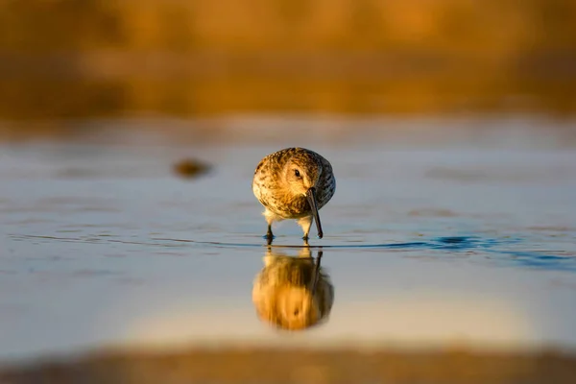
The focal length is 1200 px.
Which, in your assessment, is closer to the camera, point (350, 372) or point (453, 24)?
point (350, 372)

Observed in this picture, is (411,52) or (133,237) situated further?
(411,52)

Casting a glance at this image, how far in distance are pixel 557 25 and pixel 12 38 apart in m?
21.3

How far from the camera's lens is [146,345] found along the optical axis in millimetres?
7258

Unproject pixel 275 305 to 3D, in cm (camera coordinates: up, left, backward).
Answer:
(-80, 9, -848)

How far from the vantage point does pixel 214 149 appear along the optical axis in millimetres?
19484

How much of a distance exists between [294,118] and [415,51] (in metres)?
21.9

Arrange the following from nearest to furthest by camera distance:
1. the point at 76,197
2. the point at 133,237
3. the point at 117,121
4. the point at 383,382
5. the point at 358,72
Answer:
the point at 383,382 < the point at 133,237 < the point at 76,197 < the point at 117,121 < the point at 358,72

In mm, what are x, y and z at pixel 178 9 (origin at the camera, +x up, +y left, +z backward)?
(7528, 4525, -49469)

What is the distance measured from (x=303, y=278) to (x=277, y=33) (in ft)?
125

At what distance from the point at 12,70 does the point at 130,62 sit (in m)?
5.12

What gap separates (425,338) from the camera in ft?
24.4

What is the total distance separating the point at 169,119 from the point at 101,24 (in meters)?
24.0

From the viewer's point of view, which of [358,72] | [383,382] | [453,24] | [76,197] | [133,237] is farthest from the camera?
[453,24]

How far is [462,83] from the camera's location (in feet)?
117

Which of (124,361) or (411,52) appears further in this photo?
(411,52)

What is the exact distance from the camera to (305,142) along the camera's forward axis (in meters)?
20.0

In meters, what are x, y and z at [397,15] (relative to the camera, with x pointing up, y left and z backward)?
(7.19, -4.49, -49.06)

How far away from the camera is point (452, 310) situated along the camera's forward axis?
27.1ft

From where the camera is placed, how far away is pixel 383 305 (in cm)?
838

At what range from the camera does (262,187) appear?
11492 millimetres

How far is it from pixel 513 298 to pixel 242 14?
1624 inches

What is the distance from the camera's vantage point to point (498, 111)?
25.3 m
